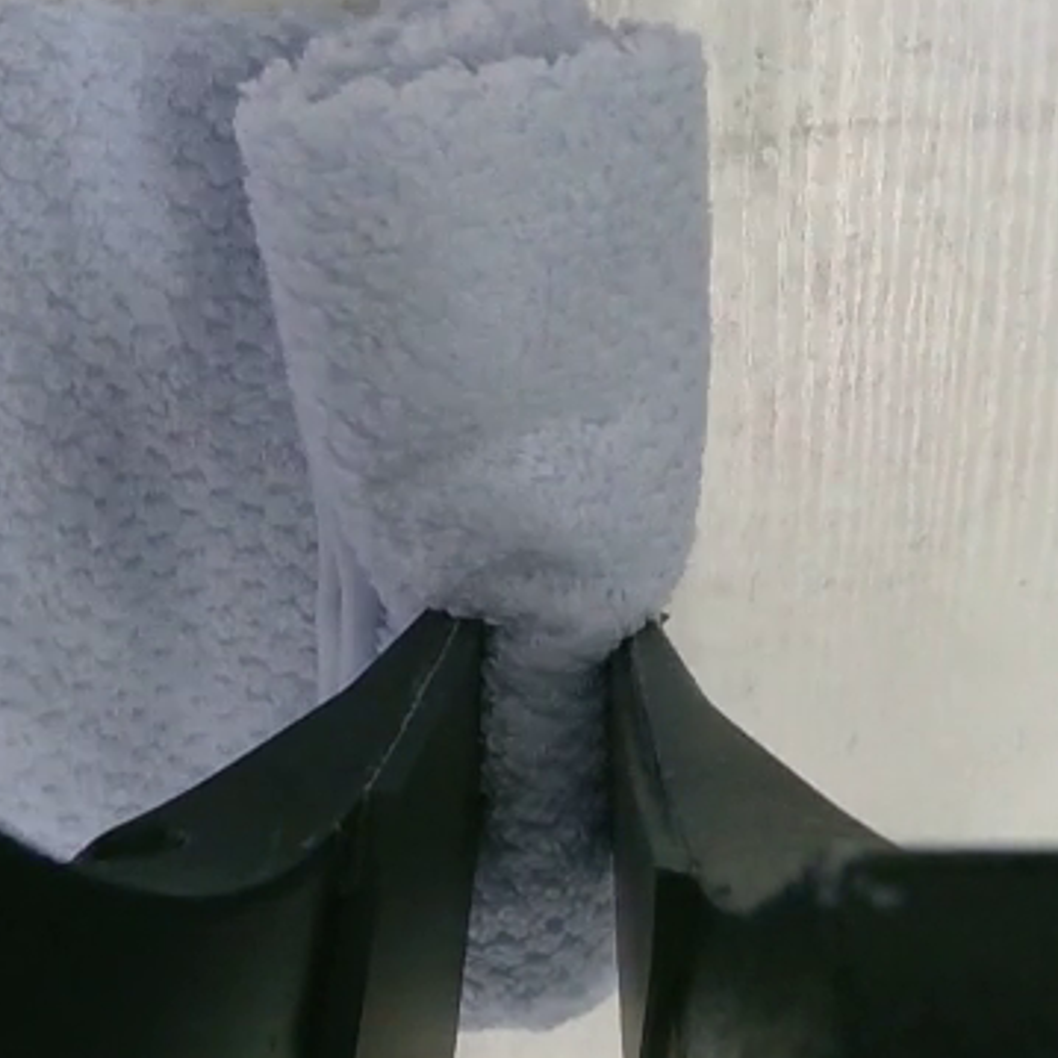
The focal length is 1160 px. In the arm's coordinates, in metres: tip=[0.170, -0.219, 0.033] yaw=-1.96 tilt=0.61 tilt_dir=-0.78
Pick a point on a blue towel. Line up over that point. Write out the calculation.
Blue towel: pixel (113, 352)
Spot straight below the gripper: (511, 564)
Error right in the image ~ -0.051 m
Error up in the image ~ 0.034 m
Image right, in the arm's axes = (cos(yaw), sin(yaw)) = (cos(-1.96), sin(-1.96)) = (-0.379, -0.925)
Image up, in the arm's axes = (-sin(yaw), cos(yaw)) = (0.925, -0.379)
Move = error right * image right + error up * image up = -0.051 * (-0.379, -0.925) + 0.034 * (0.925, -0.379) = (0.051, 0.034) m
New position = tip + move = (0.170, -0.219) + (0.051, 0.034) = (0.221, -0.185) m
Distance to move = sqrt(0.051**2 + 0.034**2) = 0.061 m
Lined up already (within 0.02 m)? 0.061 >= 0.02, so no
